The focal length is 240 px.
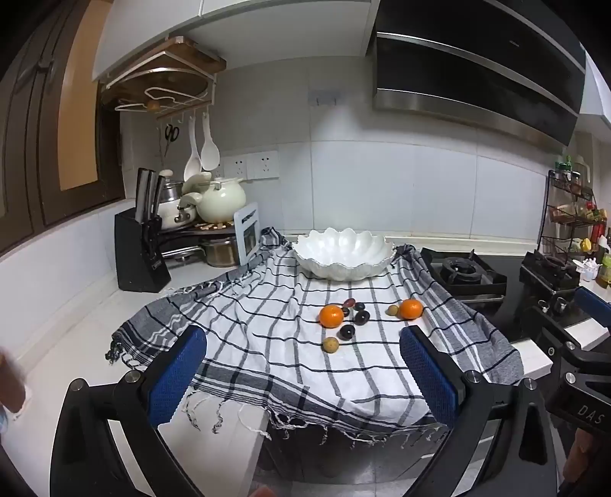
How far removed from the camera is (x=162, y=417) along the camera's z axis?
0.06 metres

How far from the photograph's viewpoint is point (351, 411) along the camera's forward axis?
0.27 m

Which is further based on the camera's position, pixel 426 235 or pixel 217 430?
pixel 426 235

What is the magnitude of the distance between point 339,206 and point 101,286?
816 mm

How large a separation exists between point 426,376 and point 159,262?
2.208 ft

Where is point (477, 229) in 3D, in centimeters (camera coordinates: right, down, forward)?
(66.2, -11.2, 70.1)

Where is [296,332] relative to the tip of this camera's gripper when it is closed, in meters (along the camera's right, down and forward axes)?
(-0.011, 0.097, 0.281)

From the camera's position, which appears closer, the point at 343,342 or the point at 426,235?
the point at 343,342

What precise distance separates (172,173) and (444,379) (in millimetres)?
826

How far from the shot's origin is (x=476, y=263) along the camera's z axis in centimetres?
51.3

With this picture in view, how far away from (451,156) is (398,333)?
0.63 metres

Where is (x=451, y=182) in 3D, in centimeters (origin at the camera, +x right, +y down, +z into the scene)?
(50.8, -26.3, 65.5)

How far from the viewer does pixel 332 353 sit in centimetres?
36.0

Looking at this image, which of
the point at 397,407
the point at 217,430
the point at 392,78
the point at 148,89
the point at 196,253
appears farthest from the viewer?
the point at 196,253

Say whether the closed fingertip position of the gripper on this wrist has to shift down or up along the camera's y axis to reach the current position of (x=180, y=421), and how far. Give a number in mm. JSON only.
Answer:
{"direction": "down", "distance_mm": 187}

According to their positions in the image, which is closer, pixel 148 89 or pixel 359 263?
pixel 148 89

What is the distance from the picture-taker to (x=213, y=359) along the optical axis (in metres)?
0.35

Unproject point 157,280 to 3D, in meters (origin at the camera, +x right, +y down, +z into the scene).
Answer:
(-0.401, 0.057, 0.559)

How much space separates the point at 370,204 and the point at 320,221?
0.582ft

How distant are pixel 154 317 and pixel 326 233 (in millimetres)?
559

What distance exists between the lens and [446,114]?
1.611 ft

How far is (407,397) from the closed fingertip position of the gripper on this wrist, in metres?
0.25

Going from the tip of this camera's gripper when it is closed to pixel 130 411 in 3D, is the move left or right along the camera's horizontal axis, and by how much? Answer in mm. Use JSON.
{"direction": "left", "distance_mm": 56}

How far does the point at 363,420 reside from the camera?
26.6 centimetres

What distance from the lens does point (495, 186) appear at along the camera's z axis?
62.2 centimetres

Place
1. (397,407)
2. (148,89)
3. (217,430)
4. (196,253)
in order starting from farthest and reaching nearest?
1. (196,253)
2. (148,89)
3. (397,407)
4. (217,430)

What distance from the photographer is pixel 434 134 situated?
601 mm
